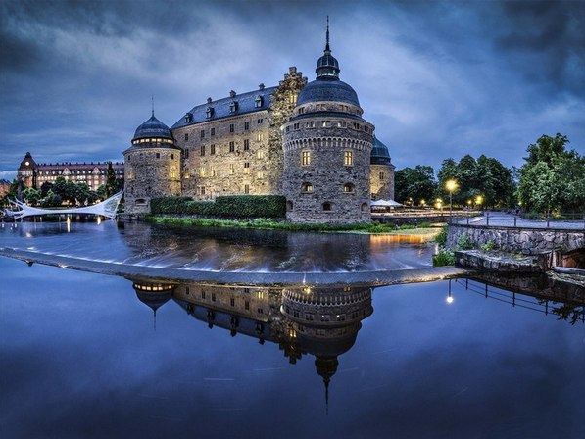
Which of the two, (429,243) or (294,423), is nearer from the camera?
(294,423)

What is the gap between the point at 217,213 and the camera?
43950mm

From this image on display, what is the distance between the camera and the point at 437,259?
15101 millimetres

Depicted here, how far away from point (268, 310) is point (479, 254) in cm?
999

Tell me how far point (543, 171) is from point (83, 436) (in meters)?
41.7

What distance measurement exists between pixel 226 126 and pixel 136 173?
54.0ft

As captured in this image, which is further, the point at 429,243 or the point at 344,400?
the point at 429,243

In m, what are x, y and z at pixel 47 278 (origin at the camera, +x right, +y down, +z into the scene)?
(-9.07, 2.19, 12.80)

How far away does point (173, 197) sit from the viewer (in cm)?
5140

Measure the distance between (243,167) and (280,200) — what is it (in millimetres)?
12980

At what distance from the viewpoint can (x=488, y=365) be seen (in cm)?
626

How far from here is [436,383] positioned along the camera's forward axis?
555 centimetres

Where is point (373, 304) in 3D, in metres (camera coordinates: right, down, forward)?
(2.26, 2.36, 9.60)

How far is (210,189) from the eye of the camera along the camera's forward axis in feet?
174

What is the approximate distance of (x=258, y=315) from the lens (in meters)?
8.67

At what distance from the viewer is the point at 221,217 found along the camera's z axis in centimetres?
4342

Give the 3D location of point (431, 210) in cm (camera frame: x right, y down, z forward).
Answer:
(2273, -153, 5638)

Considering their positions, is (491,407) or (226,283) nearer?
(491,407)

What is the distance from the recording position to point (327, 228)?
109 ft

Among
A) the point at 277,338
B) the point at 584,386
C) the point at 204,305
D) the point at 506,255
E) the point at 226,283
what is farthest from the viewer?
the point at 506,255

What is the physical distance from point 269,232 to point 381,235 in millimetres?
10014

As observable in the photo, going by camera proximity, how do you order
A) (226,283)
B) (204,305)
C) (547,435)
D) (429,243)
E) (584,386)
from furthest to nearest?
(429,243)
(226,283)
(204,305)
(584,386)
(547,435)

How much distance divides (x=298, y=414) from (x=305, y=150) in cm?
3338
